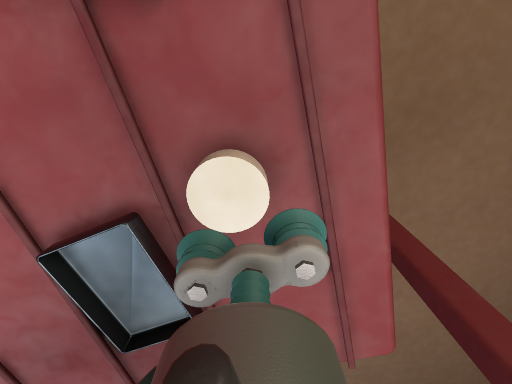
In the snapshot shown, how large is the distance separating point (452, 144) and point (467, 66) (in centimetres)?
26.5

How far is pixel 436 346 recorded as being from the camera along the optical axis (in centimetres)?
135.3

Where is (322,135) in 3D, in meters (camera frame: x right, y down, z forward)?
(0.063, -0.054, 0.233)

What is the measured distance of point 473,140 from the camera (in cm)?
92.3

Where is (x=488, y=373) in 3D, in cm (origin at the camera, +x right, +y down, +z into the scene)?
(30.9, 24.1, 32.6)

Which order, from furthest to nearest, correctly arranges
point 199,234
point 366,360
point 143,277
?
point 366,360 → point 143,277 → point 199,234

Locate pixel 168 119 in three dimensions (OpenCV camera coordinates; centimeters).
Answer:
(-8.0, -6.6, 22.5)

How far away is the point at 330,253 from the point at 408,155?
858 millimetres

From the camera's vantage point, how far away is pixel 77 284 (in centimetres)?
28.1

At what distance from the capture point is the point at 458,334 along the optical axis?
372 millimetres

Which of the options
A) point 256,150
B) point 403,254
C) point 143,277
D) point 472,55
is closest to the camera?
point 256,150

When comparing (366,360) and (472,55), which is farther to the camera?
(366,360)

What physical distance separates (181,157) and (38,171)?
14.2 centimetres

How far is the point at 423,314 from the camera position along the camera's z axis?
1.26m

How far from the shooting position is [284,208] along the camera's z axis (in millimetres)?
262

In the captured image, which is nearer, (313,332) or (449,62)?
(313,332)

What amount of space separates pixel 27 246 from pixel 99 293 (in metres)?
0.09

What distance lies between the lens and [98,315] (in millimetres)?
292

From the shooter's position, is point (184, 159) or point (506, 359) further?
point (506, 359)

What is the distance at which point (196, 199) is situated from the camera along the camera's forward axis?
0.23 metres

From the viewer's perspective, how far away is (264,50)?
0.21 m

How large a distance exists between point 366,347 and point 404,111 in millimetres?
826

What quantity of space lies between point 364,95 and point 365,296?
0.786ft
